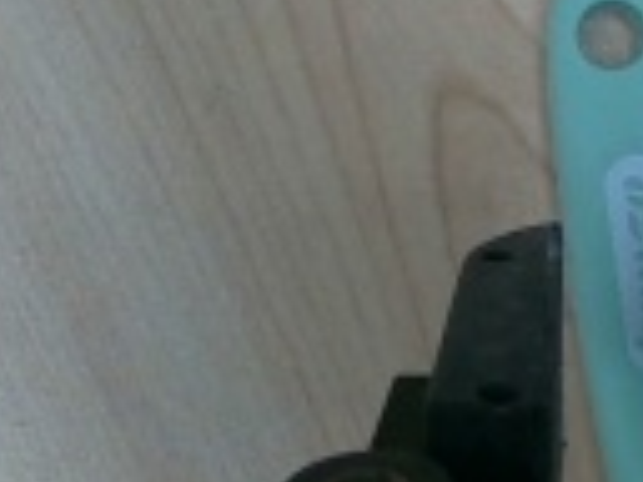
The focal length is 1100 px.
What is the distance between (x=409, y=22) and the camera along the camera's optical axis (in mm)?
130

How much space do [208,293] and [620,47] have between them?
57 mm

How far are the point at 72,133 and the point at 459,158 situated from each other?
0.148ft

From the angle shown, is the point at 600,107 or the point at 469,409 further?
the point at 600,107

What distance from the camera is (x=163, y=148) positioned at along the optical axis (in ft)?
0.448

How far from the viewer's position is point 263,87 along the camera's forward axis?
13.4 cm

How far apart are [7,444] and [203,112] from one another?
0.046 metres

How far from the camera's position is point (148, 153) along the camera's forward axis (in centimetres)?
13.7

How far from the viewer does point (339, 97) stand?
0.434 feet

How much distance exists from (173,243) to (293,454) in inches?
1.14

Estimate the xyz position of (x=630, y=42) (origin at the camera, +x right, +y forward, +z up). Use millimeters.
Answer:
(36, 125, 24)

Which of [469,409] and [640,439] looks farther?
[640,439]

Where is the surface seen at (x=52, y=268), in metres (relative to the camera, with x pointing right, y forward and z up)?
(-0.030, 0.140, -0.003)

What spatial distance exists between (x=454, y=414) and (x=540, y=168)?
0.202 feet

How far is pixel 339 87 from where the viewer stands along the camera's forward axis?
0.132 metres

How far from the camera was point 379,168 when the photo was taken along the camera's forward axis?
132 millimetres

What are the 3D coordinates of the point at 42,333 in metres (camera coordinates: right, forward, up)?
(-0.032, 0.141, -0.011)

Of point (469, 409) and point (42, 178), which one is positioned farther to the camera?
point (42, 178)

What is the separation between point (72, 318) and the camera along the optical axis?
14.0cm

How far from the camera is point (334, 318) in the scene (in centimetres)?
13.5

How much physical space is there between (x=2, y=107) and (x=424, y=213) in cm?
5.0
